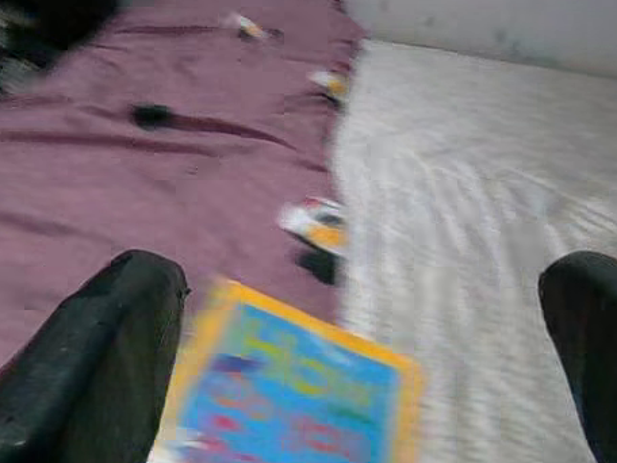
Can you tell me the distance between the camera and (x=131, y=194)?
0.564m

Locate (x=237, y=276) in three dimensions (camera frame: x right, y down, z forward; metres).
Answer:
(-0.060, 0.038, 0.468)

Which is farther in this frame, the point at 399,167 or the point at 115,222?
the point at 399,167

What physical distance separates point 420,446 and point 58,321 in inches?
13.68

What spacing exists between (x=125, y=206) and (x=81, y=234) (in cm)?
6.5

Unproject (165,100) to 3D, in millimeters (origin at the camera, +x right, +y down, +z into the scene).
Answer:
(-203, -186, 796)

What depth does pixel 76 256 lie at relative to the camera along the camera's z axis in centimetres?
44.1

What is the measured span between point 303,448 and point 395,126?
0.639m

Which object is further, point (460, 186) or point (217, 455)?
point (460, 186)

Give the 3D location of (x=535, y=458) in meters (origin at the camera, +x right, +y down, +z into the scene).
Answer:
(0.155, 0.155, 0.370)

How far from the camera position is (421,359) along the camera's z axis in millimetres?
444

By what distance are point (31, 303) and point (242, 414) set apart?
154 millimetres

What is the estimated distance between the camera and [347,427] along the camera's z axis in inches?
14.04

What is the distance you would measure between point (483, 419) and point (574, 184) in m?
0.497

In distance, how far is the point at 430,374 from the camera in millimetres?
430

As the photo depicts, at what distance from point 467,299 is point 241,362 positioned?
0.243m

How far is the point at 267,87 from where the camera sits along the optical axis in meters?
0.878

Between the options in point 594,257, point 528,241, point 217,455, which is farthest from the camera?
point 528,241

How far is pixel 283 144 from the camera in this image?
2.273 ft

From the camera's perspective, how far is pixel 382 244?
1.911 feet

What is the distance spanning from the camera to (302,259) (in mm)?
507

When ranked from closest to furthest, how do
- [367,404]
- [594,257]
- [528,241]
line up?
[594,257] → [367,404] → [528,241]
